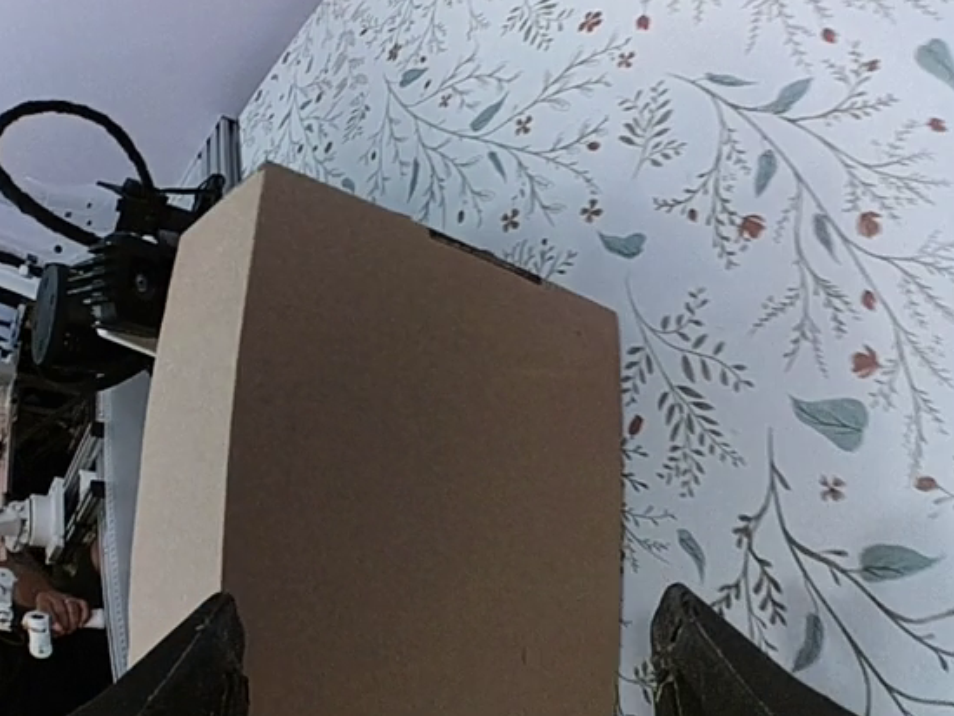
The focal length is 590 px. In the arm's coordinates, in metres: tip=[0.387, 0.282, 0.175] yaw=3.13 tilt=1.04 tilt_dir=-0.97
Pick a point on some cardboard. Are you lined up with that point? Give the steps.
Cardboard: pixel (381, 461)
Where the gripper would land if lowered straight down: (737, 548)
Offset right in the picture ≈ -0.059 m
Offset up in the picture ≈ 0.037 m
Picture right, in the arm's axes = (cos(yaw), sin(yaw)) = (cos(3.13), sin(3.13)) = (-1.000, 0.012)
Picture up, in the arm's axes = (-sin(yaw), cos(yaw)) = (-0.012, -1.000)
Move = offset right × picture right + offset up × picture up = -0.059 × (-1.000, 0.012) + 0.037 × (-0.012, -1.000) = (0.059, -0.038) m
Goal = tip + move = (0.387, 0.282) + (0.059, -0.038) = (0.446, 0.244) m
Distance to move = √(0.059² + (-0.038)²) = 0.070 m
Lined up (within 0.02 m)? 0.070 ≥ 0.02, so no
